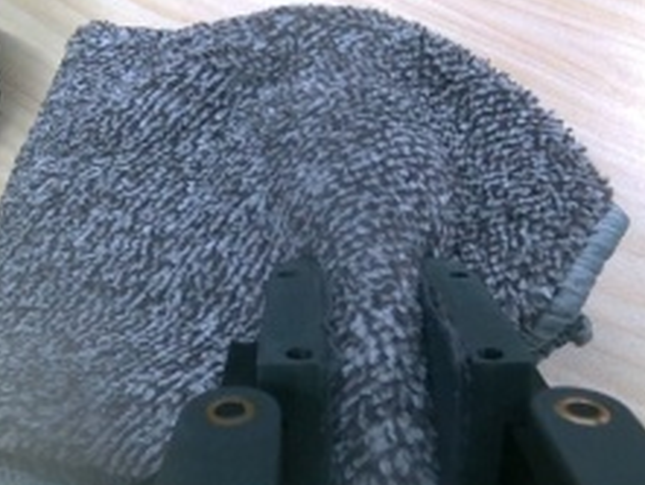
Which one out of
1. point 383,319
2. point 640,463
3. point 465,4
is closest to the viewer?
point 640,463

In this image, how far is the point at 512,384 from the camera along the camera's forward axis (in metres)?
0.07

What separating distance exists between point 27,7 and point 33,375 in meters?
0.15

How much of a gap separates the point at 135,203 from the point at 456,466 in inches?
2.97

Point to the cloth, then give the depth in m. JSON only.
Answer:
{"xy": [278, 185], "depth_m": 0.112}

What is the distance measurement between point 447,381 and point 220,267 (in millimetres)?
45

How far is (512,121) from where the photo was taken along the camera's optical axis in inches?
4.82

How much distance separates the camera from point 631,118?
0.625ft

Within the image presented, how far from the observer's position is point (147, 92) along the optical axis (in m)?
0.13

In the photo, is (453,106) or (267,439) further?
(453,106)

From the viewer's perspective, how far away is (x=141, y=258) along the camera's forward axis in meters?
0.11

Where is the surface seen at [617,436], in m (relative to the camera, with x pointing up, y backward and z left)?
(-0.020, -0.063, -0.030)

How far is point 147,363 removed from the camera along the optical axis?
99 millimetres

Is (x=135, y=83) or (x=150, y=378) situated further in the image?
(x=135, y=83)

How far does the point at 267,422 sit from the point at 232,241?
0.160 ft

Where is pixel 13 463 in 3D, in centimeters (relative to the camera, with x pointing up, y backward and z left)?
(-3.5, -9.7, 4.9)

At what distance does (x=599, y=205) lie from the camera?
114 mm

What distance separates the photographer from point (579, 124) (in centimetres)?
19.0
